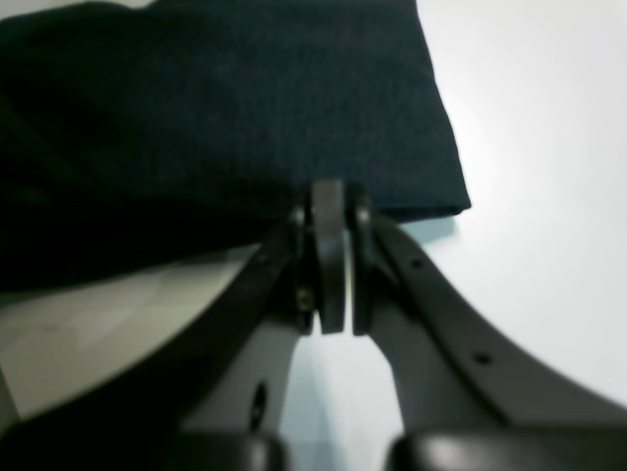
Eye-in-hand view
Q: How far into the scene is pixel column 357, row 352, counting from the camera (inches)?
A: 5.8 inches, roughly.
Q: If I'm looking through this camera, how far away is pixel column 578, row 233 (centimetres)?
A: About 15.2 centimetres.
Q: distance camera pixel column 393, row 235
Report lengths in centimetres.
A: Maybe 9.2 centimetres.
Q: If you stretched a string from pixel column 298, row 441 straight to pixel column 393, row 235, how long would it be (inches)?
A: It comes to 3.8 inches.
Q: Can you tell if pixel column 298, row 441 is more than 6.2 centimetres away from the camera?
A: Yes
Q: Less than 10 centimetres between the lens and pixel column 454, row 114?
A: No
